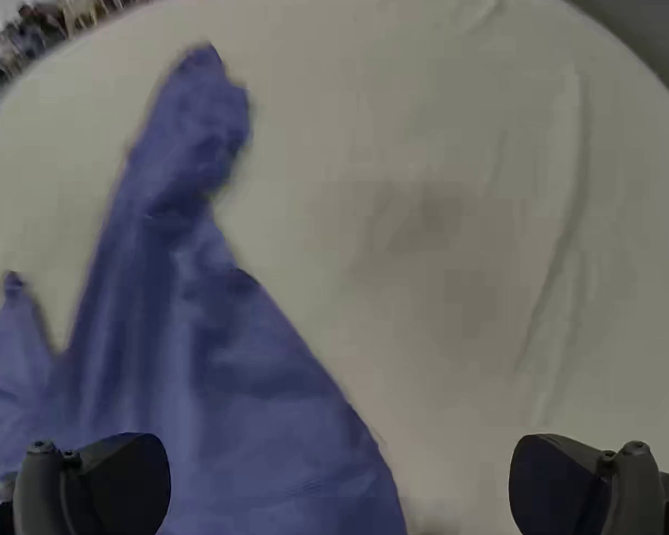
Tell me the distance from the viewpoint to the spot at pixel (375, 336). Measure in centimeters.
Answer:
Approximately 15.5 centimeters.
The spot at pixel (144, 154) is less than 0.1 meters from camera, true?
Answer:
No.
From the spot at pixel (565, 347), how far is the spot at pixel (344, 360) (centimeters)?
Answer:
It's about 12.7 centimeters.
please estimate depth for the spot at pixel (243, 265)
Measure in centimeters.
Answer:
It's 18.0 centimeters away.
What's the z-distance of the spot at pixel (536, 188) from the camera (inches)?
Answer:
Approximately 7.6 inches.
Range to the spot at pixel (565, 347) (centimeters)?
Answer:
Approximately 14.2 centimeters.
